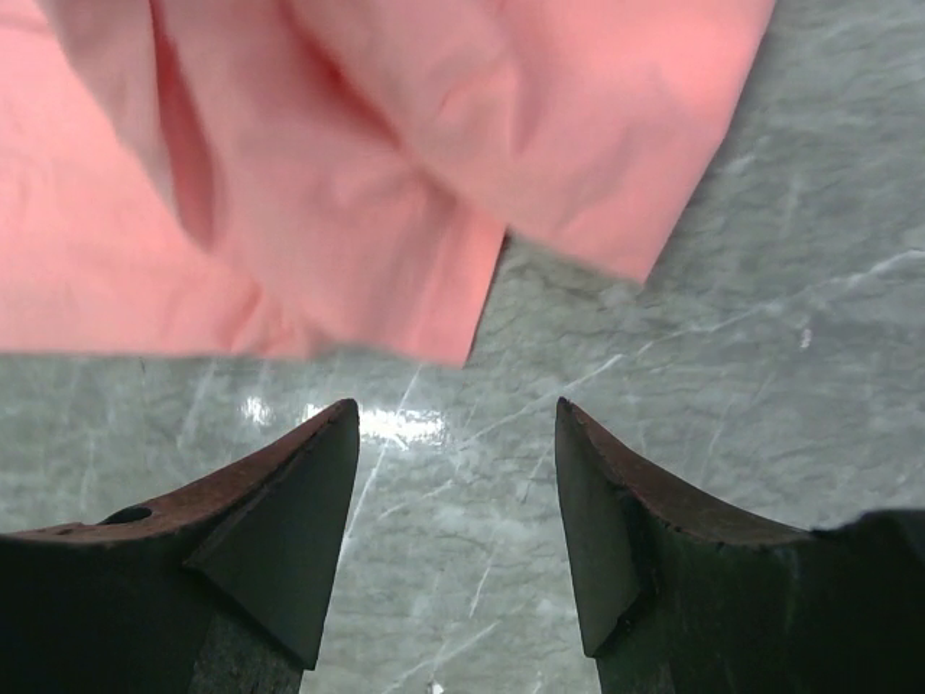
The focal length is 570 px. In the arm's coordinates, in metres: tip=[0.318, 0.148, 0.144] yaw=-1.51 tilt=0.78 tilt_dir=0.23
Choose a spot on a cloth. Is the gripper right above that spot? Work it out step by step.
Cloth: at (284, 177)
Spot straight below the gripper: (510, 352)
Error right in the image ≈ -0.079 m
Error up in the image ≈ 0.074 m
Image right, in the arm's axes = (cos(yaw), sin(yaw)) = (cos(-1.51), sin(-1.51)) = (0.061, -0.998)
Image up, in the arm's axes = (-sin(yaw), cos(yaw)) = (0.998, 0.061)
Move = error right * image right + error up * image up = -0.079 * (0.061, -0.998) + 0.074 * (0.998, 0.061) = (0.069, 0.083) m
Goal = tip + move = (0.318, 0.148) + (0.069, 0.083) = (0.387, 0.231) m
Length of the move = sqrt(0.069^2 + 0.083^2) = 0.108 m
Lined up (within 0.02 m)? 0.108 >= 0.02, so no
